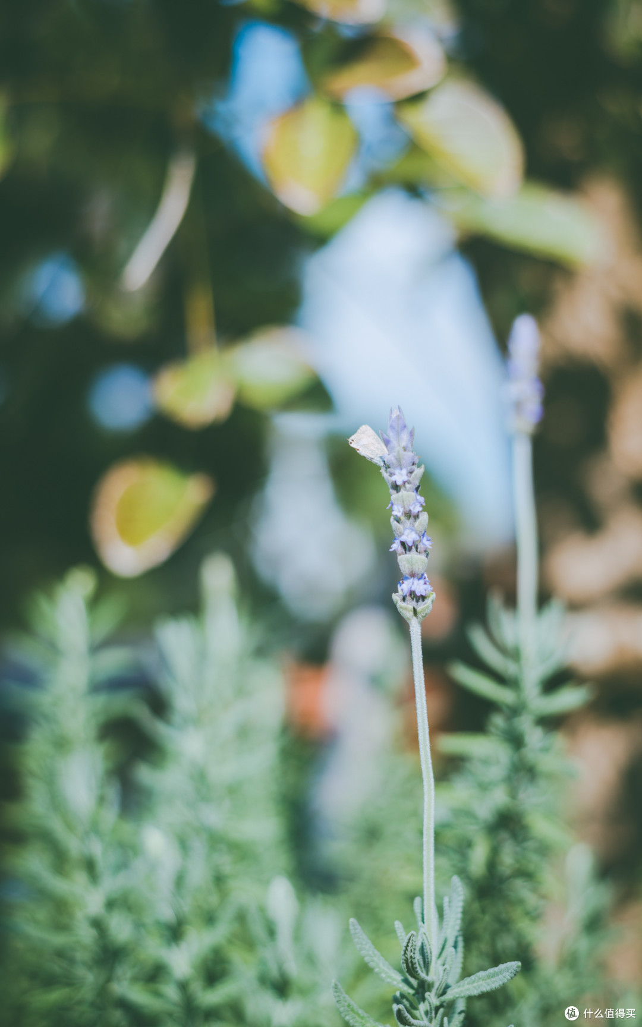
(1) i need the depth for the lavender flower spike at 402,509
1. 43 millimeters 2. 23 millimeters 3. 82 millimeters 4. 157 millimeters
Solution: 4. 157 millimeters
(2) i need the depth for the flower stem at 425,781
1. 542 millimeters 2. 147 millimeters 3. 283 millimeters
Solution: 2. 147 millimeters
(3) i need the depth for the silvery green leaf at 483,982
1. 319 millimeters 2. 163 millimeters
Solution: 2. 163 millimeters
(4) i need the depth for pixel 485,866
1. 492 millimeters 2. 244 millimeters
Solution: 2. 244 millimeters
